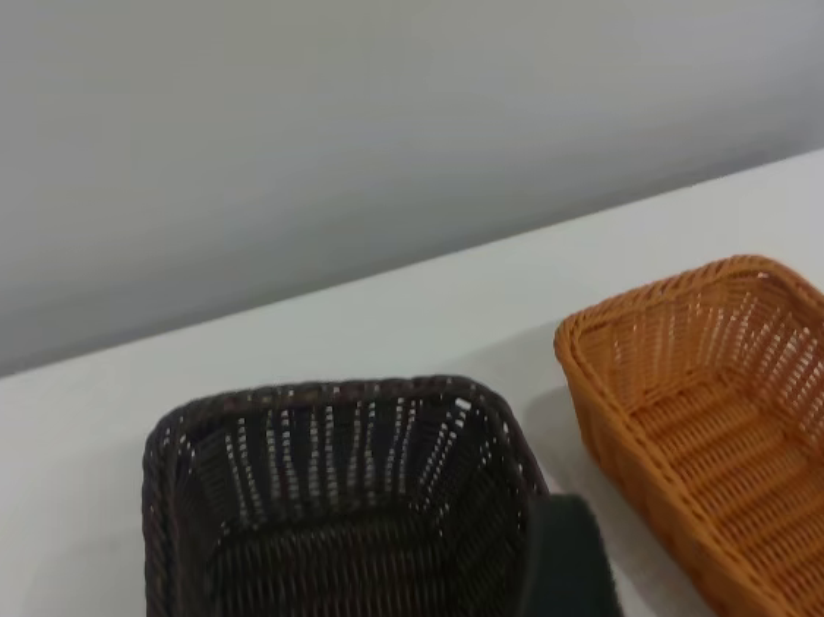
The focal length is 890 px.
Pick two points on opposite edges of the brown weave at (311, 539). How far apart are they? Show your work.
Actual span ≈ 19.2 cm
Opposite edges: (145, 539), (524, 539)
Span in pixels = 524 − 145 = 379 px
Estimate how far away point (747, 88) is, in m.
0.873
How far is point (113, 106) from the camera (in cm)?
59.4
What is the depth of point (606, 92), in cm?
79.1
